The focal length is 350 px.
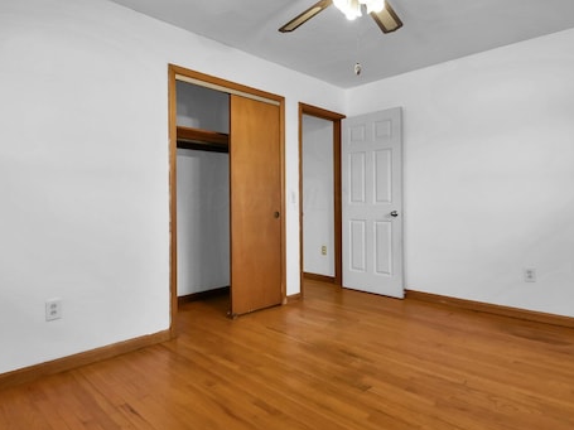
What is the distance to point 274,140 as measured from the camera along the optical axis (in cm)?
355

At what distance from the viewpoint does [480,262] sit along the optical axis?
139 inches

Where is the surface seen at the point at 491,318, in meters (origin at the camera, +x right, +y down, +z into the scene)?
(1.85, 0.93, 3.35)

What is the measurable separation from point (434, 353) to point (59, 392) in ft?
7.71

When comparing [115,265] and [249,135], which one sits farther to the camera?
[249,135]

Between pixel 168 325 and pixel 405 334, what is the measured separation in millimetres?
1864

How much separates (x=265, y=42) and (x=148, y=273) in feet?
7.18

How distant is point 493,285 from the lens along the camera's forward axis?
346cm

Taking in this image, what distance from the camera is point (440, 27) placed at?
9.38 ft

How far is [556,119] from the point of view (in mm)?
3106

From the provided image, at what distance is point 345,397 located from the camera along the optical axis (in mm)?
1908

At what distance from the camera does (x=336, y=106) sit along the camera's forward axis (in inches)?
170

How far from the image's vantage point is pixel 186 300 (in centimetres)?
374

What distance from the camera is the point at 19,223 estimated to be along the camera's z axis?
1.97 meters

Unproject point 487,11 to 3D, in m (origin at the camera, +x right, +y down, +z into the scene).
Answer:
(1.50, -1.54, 2.66)

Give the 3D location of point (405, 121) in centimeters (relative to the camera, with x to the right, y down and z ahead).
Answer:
(133, -107, 399)

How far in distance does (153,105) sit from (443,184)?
9.70 ft

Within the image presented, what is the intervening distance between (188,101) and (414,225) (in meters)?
2.83

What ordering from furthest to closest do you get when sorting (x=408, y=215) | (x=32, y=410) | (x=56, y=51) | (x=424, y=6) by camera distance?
(x=408, y=215) > (x=424, y=6) > (x=56, y=51) > (x=32, y=410)

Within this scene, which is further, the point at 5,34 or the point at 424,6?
the point at 424,6

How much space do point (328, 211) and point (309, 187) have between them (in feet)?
1.53

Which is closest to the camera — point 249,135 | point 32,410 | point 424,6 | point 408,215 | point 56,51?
point 32,410

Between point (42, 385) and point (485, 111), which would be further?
point (485, 111)
